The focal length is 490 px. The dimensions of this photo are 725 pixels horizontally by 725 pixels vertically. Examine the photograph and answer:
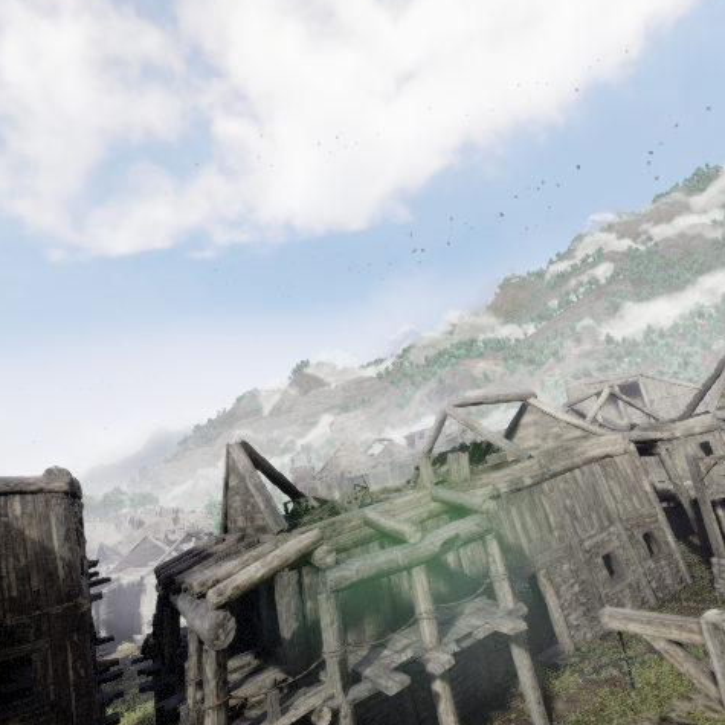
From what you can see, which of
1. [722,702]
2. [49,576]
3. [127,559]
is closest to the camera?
[722,702]

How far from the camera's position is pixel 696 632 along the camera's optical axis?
4.89 metres

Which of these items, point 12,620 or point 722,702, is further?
point 12,620

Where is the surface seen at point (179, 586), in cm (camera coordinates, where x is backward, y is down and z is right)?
(-1389, 605, -481)

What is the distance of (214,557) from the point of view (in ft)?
47.8

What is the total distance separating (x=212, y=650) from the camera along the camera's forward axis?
970 cm

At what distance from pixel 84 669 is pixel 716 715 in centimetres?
1370

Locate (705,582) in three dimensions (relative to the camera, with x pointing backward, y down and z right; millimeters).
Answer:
(-17292, 8267, 12899)

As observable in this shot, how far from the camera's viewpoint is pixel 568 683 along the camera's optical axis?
12.8 meters

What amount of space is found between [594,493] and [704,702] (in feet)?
24.0

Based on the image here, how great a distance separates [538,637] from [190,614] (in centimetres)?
1150

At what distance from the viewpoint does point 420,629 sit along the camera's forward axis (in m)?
11.3

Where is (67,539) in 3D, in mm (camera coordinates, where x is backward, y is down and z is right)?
(-11799, 3982, -6493)

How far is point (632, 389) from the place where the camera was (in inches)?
1842

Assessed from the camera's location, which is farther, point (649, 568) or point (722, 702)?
point (649, 568)

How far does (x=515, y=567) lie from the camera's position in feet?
49.1

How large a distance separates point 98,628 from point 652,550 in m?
52.1

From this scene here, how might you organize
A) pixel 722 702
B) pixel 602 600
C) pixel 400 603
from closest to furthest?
pixel 722 702 → pixel 400 603 → pixel 602 600

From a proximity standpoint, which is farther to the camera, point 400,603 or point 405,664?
point 400,603

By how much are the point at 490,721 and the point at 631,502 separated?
9.63 metres

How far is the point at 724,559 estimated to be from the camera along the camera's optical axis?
624 inches

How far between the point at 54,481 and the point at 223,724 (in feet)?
21.2

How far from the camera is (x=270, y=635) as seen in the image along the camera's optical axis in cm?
1395
